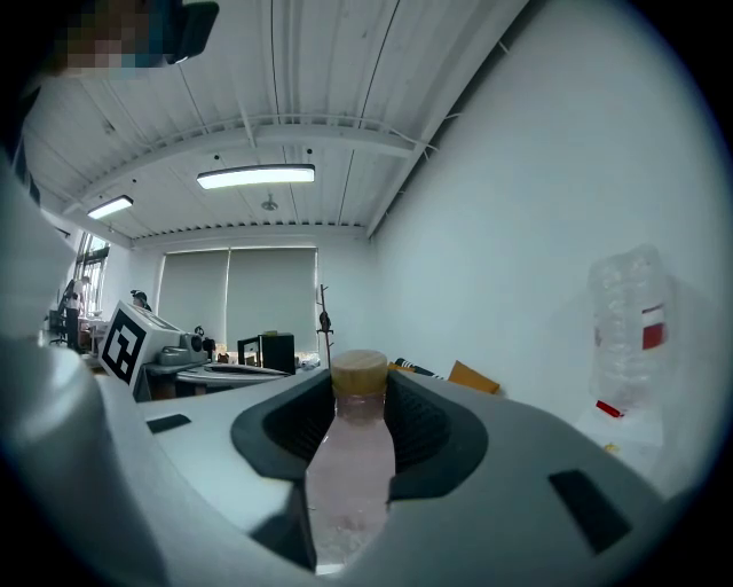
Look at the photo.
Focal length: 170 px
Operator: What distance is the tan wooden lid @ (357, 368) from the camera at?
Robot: 0.09 meters
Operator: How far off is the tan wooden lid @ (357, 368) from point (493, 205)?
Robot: 1.23 meters
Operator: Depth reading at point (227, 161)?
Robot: 1.32 meters
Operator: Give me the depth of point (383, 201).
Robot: 2.21 meters
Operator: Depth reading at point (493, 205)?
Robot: 0.86 meters
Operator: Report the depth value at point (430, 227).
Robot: 1.52 meters
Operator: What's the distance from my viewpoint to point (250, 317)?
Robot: 2.70 meters
